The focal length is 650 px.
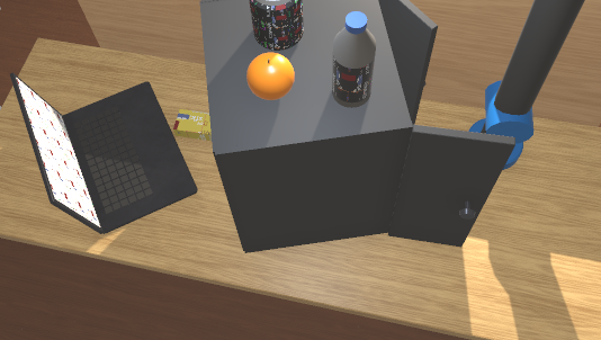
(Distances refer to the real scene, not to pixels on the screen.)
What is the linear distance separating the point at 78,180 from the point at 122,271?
831mm

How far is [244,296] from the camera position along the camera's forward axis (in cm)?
213.6

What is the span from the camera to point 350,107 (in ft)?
3.383

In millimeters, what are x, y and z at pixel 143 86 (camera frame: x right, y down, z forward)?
(-390, -208, 1589)

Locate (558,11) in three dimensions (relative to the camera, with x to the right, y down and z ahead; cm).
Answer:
(40.9, -25.1, 102.8)

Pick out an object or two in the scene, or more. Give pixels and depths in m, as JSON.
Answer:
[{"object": "laptop", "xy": [106, 157], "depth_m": 1.500}, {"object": "jar", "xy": [276, 6], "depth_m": 0.988}, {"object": "bottle", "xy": [353, 62], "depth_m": 0.924}, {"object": "box", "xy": [193, 125], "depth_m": 1.509}]

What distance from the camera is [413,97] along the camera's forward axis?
129.6cm

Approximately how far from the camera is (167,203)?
1.443 meters

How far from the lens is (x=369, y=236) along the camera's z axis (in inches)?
55.40

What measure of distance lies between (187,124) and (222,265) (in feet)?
1.139

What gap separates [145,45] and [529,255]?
1.285 meters

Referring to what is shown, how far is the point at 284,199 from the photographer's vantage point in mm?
1184

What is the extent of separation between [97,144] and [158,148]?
14.7cm

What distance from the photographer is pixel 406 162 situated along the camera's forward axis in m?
1.100

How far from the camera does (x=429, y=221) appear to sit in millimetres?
1298
